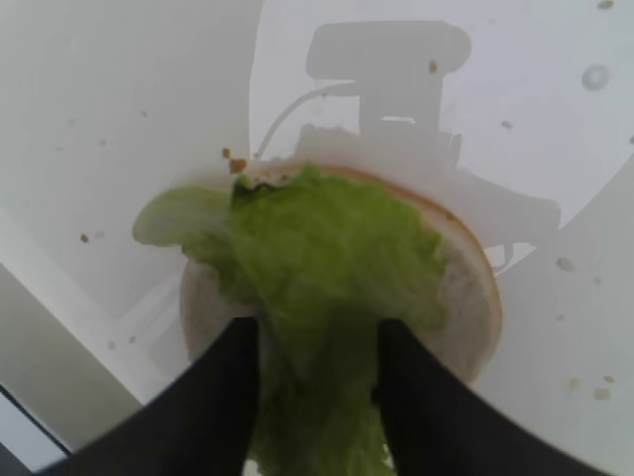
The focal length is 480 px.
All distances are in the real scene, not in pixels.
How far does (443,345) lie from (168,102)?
0.10 metres

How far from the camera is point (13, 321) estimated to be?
15.6 cm

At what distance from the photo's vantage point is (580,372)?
0.14 meters

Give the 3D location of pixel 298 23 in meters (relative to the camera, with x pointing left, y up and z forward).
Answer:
(0.005, 0.051, 0.123)

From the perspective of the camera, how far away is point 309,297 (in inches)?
4.30

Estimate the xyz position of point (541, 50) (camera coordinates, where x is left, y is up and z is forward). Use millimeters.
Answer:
(-53, 42, 117)

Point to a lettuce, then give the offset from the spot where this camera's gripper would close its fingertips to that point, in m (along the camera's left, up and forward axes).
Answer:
(328, 257), offset (-0.002, 0.025, -0.010)

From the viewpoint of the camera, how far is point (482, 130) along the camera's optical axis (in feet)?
0.41

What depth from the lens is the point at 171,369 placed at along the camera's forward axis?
0.541 ft

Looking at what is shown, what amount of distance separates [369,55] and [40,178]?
105 millimetres

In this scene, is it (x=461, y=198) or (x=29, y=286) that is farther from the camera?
(x=29, y=286)

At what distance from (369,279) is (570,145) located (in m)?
0.06

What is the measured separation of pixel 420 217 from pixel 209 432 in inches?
2.77

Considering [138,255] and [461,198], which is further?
[138,255]

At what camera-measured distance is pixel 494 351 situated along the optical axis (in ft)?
0.43

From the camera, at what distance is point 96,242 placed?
0.500ft

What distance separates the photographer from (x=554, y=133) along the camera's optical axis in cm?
12.3

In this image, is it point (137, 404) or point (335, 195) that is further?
point (137, 404)
